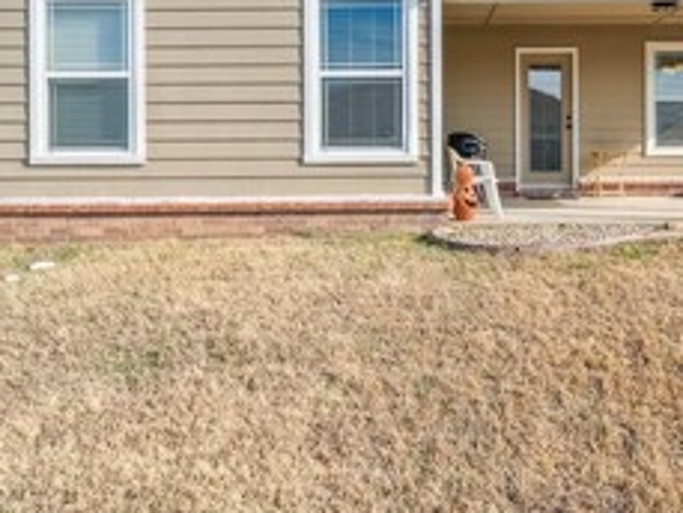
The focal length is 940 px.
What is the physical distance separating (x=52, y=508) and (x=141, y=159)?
557 centimetres

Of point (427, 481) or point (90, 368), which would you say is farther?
point (90, 368)

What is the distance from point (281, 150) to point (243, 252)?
4.37ft

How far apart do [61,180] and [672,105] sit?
8.85 m

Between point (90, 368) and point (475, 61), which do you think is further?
point (475, 61)

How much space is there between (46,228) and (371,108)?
3.41 meters

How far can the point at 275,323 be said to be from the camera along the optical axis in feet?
21.5

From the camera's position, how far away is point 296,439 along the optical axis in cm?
495

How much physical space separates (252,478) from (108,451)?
0.81m

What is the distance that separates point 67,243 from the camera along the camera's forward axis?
960 cm

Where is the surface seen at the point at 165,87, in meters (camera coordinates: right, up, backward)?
(-1.74, 1.72, -9.50)

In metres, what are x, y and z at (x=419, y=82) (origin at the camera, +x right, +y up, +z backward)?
(0.80, 1.79, -9.37)

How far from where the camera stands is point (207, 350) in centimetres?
620

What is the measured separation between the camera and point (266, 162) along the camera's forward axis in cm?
954

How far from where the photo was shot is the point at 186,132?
956cm

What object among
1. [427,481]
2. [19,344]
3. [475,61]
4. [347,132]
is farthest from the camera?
[475,61]

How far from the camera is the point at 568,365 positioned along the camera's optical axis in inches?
218

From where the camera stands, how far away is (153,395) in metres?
5.61

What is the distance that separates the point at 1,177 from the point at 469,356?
19.4 ft

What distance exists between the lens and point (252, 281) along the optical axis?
761 centimetres

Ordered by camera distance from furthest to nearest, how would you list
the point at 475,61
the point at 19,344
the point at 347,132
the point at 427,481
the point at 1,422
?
the point at 475,61, the point at 347,132, the point at 19,344, the point at 1,422, the point at 427,481

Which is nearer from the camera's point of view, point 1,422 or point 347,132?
point 1,422

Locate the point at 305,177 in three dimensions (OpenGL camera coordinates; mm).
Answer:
(-341, 824, -9550)
